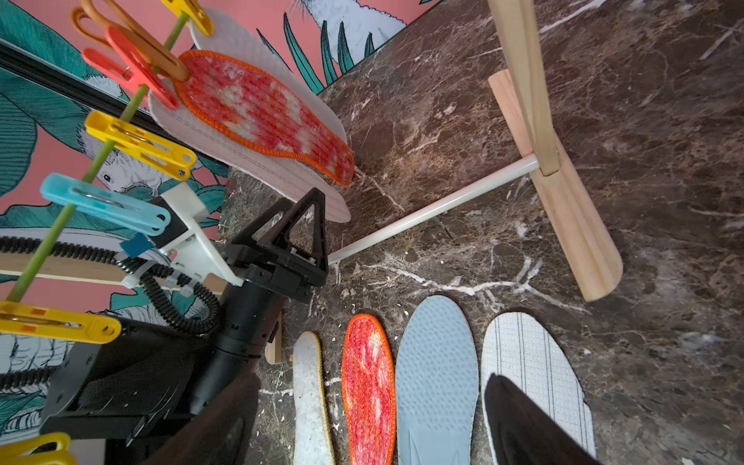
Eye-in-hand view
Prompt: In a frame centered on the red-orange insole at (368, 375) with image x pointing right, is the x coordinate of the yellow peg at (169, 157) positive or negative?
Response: Negative.

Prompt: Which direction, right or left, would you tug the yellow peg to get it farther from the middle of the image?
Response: Left.

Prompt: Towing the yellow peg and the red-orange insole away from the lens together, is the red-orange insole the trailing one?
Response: No.

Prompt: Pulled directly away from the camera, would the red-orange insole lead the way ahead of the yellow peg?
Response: Yes.

